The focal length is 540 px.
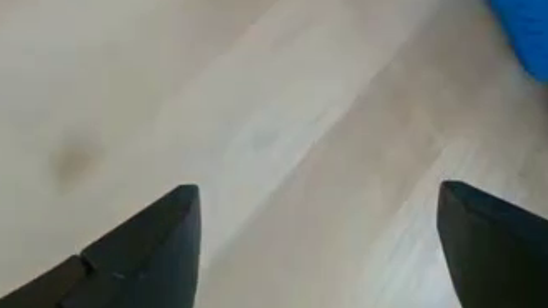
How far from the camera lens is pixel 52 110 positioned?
0.138m

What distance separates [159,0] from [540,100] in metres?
0.201

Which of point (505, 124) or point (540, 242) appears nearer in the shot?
point (540, 242)

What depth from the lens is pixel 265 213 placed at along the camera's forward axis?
0.581 ft

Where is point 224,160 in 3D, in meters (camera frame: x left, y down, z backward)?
(0.016, 0.002, -0.168)

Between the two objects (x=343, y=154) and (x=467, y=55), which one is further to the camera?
(x=467, y=55)

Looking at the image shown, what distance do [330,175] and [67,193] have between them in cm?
9.0

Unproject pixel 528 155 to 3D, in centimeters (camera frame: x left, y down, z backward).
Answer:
(-12.3, 0.0, -26.2)

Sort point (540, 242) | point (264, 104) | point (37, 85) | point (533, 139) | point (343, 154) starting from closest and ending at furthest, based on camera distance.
point (540, 242) → point (37, 85) → point (264, 104) → point (343, 154) → point (533, 139)

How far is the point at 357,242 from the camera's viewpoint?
0.201 meters

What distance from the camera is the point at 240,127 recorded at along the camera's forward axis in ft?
0.560

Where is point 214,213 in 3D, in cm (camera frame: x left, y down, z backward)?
(1.8, 1.8, -16.7)

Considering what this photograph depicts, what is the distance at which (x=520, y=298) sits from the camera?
0.080 m

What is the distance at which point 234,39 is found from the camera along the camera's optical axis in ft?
0.550

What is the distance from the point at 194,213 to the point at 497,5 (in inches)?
7.55

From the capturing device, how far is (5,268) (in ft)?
0.441

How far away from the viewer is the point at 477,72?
0.779 ft

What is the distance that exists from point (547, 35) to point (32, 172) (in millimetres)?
204

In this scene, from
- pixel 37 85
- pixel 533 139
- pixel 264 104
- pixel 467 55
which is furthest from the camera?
pixel 533 139

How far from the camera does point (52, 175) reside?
13.9 centimetres

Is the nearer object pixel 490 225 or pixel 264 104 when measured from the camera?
pixel 490 225

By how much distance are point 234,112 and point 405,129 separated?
0.256 feet

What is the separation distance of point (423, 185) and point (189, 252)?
14.4 centimetres
